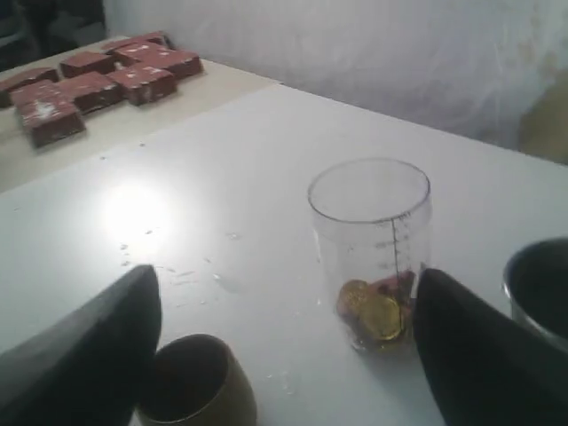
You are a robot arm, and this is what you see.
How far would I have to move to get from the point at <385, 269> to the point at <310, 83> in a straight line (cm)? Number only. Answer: 81
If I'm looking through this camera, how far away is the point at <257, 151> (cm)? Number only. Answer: 79
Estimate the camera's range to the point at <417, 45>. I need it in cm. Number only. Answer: 77
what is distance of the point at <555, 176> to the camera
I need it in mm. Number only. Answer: 547
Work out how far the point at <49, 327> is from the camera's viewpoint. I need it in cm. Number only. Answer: 9
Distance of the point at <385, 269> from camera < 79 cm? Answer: yes
